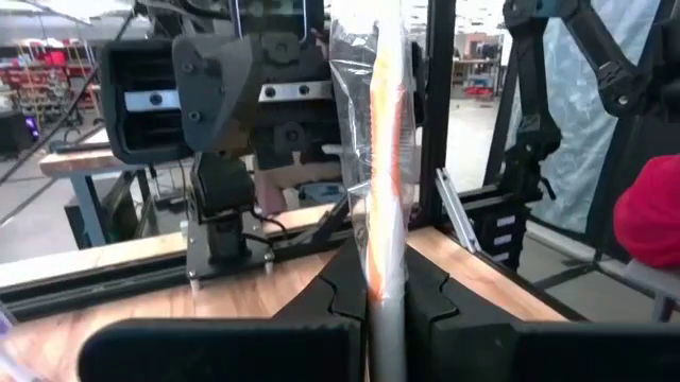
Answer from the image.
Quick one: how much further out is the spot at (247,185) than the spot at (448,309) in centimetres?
About 43 centimetres.
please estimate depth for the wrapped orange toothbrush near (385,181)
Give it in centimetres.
About 8 centimetres.
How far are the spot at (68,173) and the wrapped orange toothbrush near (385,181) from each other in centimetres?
About 156 centimetres.
